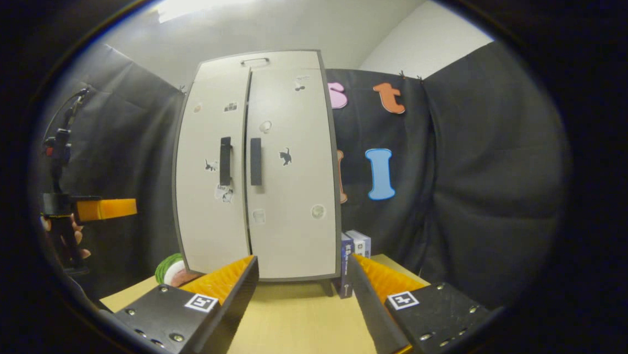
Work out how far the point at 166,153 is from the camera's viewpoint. Around 31.2 inches.
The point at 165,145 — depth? Around 31.3 inches.
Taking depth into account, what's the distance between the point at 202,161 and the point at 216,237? Around 10.1 inches.
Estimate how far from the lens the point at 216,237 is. Around 16.5 inches.
